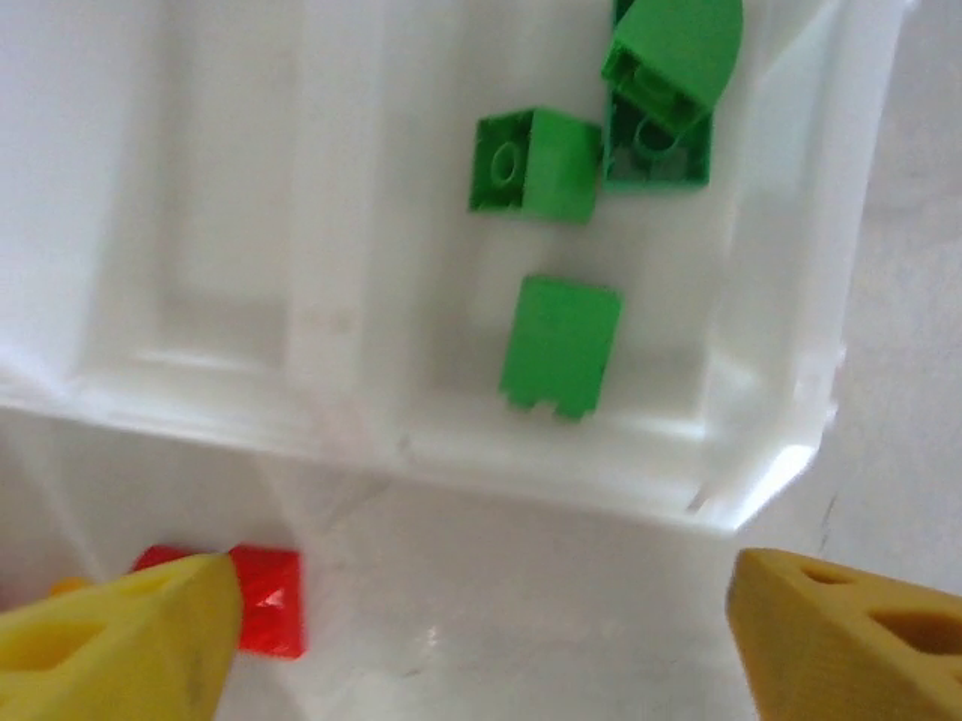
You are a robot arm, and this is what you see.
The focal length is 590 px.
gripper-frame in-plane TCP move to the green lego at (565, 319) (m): right by 0.03; up by 0.00
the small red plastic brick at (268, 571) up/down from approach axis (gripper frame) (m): down by 0.11
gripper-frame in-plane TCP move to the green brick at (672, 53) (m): right by 0.05; up by 0.08
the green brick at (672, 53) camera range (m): 0.15
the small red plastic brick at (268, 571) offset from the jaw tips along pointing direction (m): 0.11
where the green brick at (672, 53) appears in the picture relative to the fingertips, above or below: above
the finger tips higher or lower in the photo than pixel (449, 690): higher
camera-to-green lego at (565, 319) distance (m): 0.18
